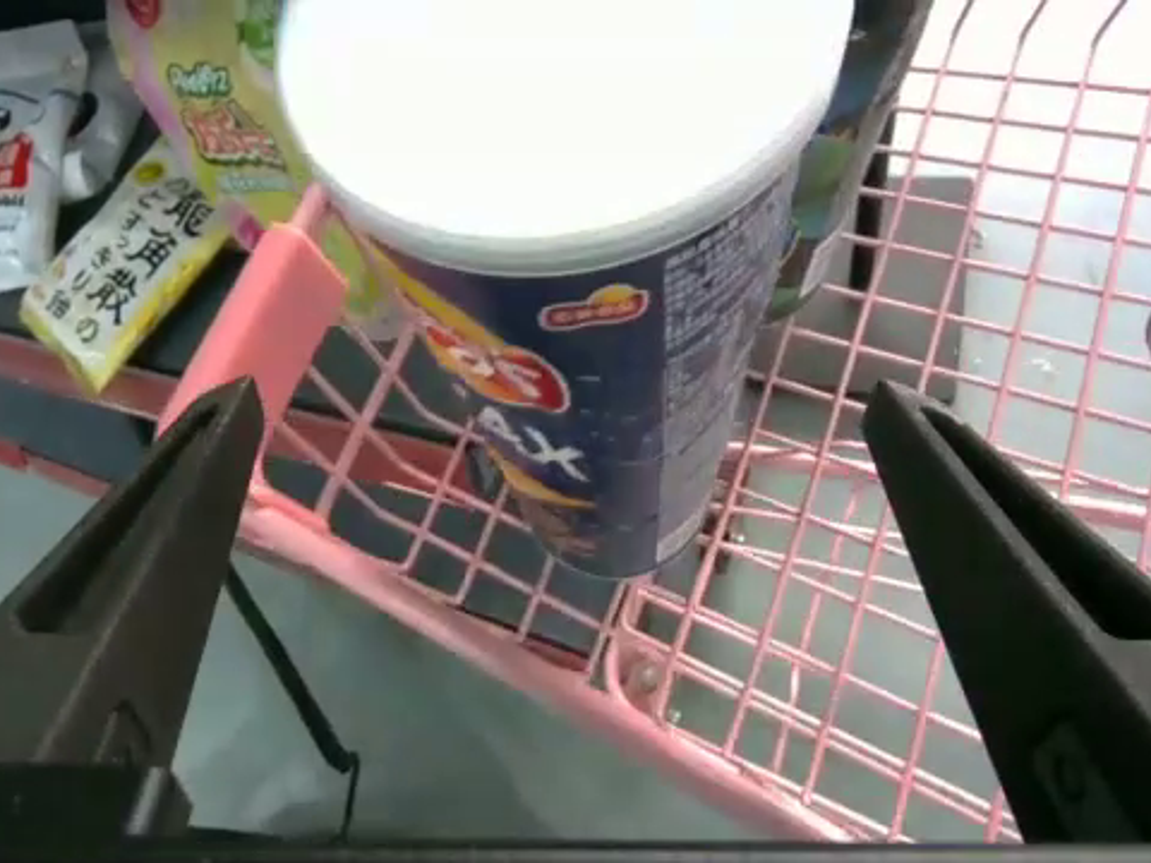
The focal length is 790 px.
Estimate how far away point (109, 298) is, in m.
0.51
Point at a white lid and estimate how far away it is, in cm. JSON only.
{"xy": [538, 133], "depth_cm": 8.4}
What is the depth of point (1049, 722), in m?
0.08
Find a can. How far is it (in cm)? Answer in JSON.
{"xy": [555, 178], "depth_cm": 8.2}
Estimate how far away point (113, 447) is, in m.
1.04
